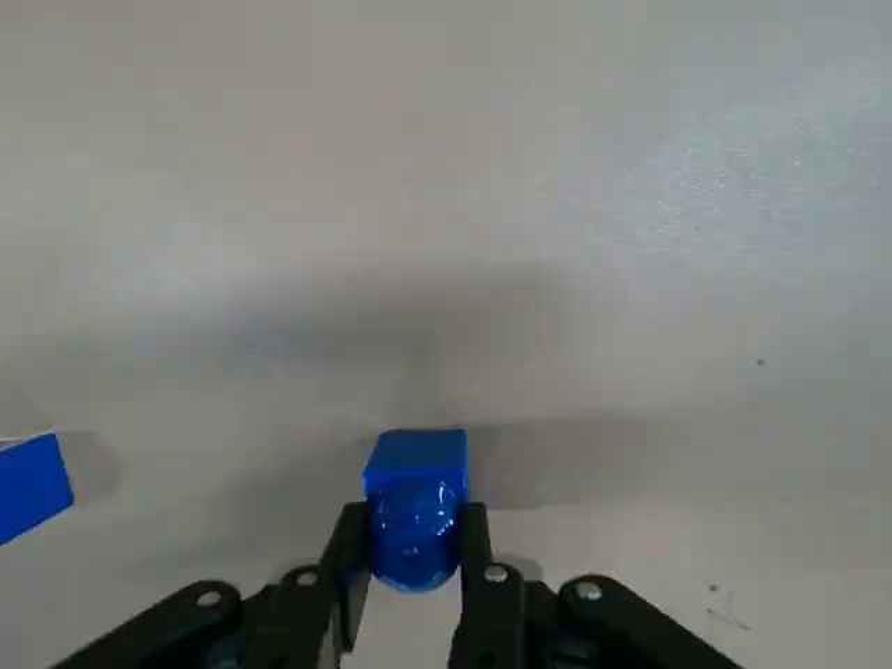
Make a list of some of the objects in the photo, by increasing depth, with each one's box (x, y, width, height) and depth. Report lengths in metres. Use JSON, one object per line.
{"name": "blue block", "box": [364, 429, 104, 163], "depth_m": 0.153}
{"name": "blue block", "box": [0, 433, 74, 112], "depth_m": 0.192}

